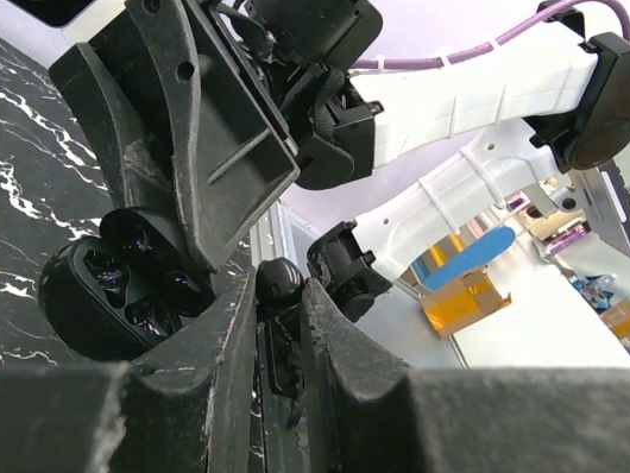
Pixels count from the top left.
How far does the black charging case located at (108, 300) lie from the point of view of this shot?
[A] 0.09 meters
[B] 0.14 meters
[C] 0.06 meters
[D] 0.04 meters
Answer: [B]
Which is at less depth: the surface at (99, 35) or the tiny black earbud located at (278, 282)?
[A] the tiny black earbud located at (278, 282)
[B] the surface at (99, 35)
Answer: [A]
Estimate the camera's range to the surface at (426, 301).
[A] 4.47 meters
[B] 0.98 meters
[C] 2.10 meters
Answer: [B]
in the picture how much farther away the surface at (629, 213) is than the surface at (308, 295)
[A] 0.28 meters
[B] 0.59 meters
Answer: [B]
